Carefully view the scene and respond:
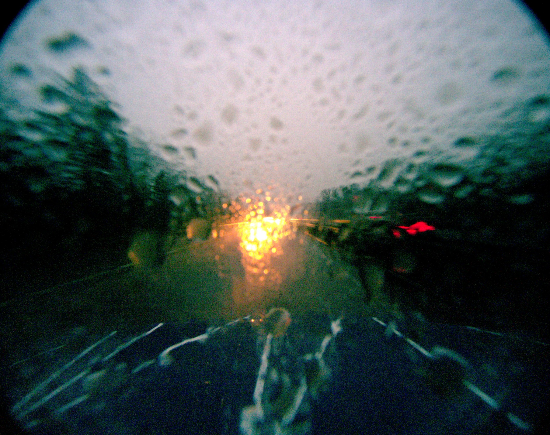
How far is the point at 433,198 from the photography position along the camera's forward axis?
43.4 metres

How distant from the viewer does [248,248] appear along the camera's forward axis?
11.2 meters

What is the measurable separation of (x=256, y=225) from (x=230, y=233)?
11.0 meters

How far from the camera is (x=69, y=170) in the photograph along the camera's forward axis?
84.6 ft

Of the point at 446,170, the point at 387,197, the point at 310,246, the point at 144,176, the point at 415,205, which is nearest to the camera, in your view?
the point at 310,246

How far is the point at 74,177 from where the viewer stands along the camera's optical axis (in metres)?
25.9

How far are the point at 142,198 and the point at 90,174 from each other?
14039 millimetres

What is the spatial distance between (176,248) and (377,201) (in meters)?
81.7

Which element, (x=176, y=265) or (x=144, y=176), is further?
(x=144, y=176)

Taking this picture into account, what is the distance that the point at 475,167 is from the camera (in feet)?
114

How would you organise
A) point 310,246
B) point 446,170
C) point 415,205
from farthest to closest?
point 415,205
point 446,170
point 310,246

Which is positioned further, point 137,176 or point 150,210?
point 150,210

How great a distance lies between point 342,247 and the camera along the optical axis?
9560mm

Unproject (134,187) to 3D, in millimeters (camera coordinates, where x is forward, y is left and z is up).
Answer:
(37473, 27517, 6242)

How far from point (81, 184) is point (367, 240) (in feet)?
118

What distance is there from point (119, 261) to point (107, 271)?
2.02m

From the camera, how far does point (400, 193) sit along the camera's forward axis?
197ft

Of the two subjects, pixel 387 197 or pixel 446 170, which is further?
pixel 387 197

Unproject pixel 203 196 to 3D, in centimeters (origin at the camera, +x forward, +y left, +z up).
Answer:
(4462, 1678, 542)

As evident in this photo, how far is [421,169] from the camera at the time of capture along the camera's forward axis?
144 ft

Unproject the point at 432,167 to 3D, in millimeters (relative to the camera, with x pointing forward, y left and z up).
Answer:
(42430, -34468, 11443)

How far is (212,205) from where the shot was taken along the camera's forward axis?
43.9 metres

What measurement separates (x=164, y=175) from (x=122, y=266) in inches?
1508
